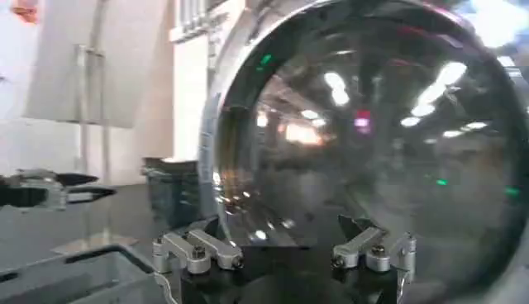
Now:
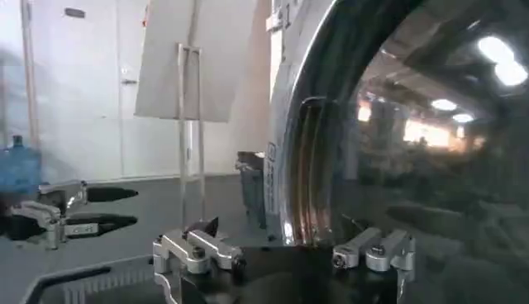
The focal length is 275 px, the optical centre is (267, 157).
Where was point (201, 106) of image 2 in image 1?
[105, 111]
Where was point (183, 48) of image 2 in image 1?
[86, 50]
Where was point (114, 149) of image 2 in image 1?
out of view
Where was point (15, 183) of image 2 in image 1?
out of view
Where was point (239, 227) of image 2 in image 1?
[147, 232]
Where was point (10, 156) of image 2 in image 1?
out of view
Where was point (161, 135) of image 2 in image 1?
[42, 142]
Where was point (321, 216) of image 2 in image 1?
[238, 182]
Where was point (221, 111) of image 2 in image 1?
[125, 115]
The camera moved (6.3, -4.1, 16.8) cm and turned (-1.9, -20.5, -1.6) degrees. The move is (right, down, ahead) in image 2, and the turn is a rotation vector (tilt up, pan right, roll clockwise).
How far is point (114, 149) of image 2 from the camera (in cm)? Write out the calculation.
Match in image 1: out of view, so can't triangulate
Depth by eye ~ 301.9 cm
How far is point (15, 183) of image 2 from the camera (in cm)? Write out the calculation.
Match in image 1: out of view, so can't triangulate
Depth by eye ~ 247.6 cm
